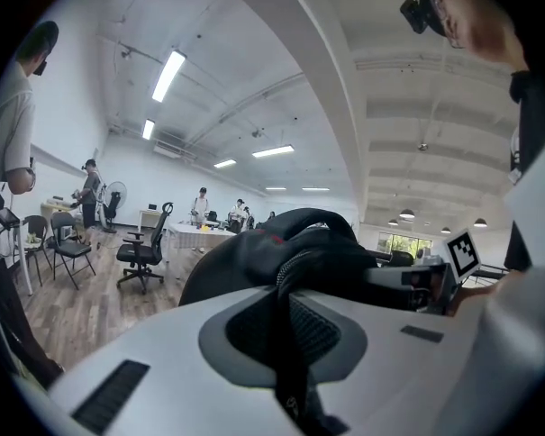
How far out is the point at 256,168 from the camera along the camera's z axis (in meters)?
6.545

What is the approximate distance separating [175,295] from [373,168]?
6.316 metres

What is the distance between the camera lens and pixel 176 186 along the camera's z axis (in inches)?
178.38

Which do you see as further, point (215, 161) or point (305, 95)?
point (215, 161)

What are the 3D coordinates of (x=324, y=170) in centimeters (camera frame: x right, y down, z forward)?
(224.8, -206.0, 551.5)

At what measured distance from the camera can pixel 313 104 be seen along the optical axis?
2.319 meters

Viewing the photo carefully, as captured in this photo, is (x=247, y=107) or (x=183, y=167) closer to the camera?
(x=247, y=107)

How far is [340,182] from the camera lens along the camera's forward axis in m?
5.891

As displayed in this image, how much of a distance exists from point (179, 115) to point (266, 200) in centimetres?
524.6

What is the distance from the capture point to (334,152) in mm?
3980

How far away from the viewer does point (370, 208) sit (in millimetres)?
6306

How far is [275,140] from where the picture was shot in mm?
4030

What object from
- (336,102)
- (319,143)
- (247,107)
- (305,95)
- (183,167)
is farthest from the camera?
(183,167)

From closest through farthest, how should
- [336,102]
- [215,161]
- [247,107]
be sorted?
[336,102] < [247,107] < [215,161]

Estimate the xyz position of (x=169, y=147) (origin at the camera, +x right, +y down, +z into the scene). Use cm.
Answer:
(-357.7, -246.9, 383.5)

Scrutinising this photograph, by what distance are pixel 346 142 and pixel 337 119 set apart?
382 mm

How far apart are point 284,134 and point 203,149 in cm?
345.4

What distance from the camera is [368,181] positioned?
16.723 ft

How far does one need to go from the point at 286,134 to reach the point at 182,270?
4167 millimetres

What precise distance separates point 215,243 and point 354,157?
2.510 meters

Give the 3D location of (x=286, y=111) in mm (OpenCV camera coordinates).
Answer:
(314, -2458, 2672)

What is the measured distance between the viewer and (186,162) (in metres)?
4.661
